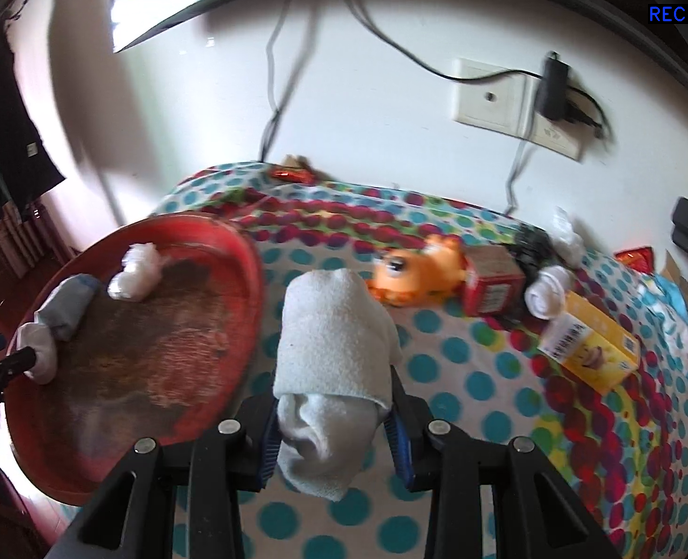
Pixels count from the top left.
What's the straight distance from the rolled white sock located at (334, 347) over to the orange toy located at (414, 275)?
13.4 cm.
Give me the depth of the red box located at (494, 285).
20.3 cm.
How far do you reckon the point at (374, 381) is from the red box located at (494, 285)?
16.3 cm.
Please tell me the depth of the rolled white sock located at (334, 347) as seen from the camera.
9.1 cm.
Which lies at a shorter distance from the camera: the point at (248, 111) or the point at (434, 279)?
The point at (434, 279).
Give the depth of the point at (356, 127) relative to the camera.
35.8 cm.
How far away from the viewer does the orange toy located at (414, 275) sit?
21.1 cm.
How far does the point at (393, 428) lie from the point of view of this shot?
8.5 cm.
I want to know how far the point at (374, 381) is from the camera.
8.4 cm.
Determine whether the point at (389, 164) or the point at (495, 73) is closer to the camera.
The point at (495, 73).
